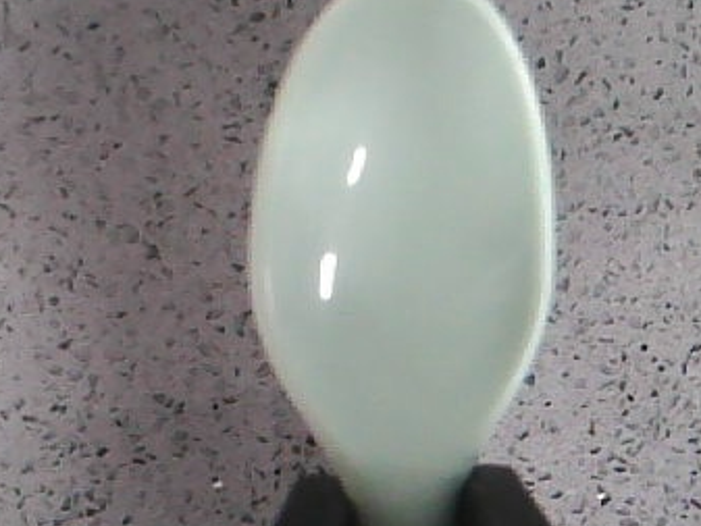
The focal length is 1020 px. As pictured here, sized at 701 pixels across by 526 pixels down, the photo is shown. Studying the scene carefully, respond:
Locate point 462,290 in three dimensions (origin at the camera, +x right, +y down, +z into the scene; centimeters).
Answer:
(1.4, 0.3, 12.6)

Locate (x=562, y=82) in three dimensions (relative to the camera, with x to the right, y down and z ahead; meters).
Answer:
(0.044, -0.037, 0.212)

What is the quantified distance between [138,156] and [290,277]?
0.093 meters

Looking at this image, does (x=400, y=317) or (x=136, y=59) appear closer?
(x=400, y=317)

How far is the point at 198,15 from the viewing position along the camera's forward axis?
0.696ft

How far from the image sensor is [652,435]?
20.8cm

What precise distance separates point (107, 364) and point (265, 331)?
0.293 ft

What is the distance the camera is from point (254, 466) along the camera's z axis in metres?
0.208

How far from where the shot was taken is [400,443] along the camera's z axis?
12.0 centimetres

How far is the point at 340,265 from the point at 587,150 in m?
0.101

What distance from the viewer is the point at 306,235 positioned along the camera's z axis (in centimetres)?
12.8

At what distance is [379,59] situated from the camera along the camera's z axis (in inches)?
5.22

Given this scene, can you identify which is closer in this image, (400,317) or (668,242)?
(400,317)

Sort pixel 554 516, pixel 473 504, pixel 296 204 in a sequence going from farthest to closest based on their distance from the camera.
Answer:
pixel 554 516, pixel 296 204, pixel 473 504

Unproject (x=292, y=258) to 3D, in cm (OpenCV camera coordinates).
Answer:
(-0.7, -0.1, 12.8)

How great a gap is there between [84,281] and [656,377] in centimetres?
11.7

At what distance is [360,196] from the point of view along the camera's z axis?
5.02 inches

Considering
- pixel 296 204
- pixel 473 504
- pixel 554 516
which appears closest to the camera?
pixel 473 504

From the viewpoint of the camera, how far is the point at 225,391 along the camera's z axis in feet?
0.683

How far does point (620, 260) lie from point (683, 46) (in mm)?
46

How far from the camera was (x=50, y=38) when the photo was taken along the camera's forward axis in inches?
8.35

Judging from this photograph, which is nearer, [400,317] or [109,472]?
[400,317]
